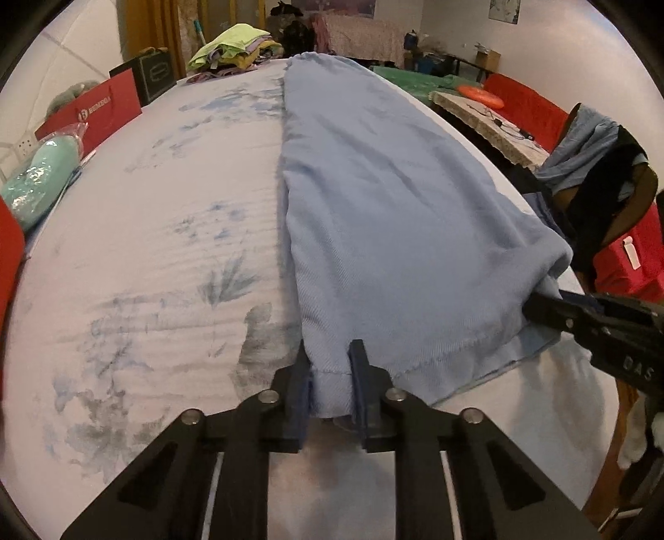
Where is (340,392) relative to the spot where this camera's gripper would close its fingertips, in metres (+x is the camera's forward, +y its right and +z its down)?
(-0.032, 0.005, 0.010)

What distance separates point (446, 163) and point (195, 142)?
0.322m

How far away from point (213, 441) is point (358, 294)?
4.22 inches

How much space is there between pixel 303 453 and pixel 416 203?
197 millimetres

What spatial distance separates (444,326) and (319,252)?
0.086 m

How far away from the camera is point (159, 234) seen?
18.3 centimetres

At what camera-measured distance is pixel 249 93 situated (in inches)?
16.22

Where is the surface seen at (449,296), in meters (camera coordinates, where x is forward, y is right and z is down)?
(0.150, 0.076, 0.009)

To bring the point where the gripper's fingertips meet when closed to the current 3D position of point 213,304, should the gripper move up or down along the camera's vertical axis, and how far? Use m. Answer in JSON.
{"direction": "up", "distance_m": 0.021}

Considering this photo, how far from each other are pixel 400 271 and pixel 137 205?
0.262 metres

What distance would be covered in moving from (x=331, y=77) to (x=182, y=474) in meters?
0.637

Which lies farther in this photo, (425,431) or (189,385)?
(189,385)

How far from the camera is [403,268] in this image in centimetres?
16.1

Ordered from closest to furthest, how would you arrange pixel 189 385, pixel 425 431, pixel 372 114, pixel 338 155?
pixel 425 431
pixel 189 385
pixel 338 155
pixel 372 114

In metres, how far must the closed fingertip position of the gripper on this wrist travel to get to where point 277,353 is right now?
0.028

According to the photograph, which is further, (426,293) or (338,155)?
(338,155)

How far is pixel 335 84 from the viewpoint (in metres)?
0.403

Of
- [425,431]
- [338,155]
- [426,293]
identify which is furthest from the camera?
[338,155]

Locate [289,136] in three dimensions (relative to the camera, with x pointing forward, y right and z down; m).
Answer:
(0.248, -0.043, -0.161)

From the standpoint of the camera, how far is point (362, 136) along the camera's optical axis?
258 millimetres

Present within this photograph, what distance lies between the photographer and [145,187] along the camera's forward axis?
8.89 inches

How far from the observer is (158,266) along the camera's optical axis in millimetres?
166

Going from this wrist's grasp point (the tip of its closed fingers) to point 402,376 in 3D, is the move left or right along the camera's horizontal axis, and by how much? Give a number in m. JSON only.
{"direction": "right", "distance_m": 0.038}

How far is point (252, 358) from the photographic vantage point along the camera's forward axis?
0.133m

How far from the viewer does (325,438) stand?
0.111 metres

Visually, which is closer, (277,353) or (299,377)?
(299,377)

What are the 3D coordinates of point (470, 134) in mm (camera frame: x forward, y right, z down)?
(1452, 1047, -1092)
